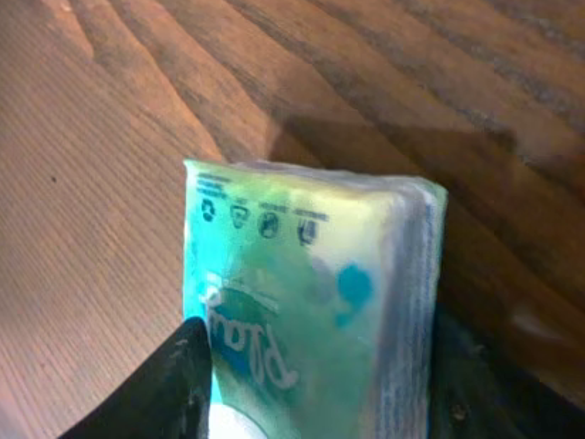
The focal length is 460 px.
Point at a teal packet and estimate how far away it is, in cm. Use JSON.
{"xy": [314, 240], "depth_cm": 7.6}
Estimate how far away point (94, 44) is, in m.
0.160
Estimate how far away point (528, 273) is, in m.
0.087
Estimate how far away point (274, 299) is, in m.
0.080
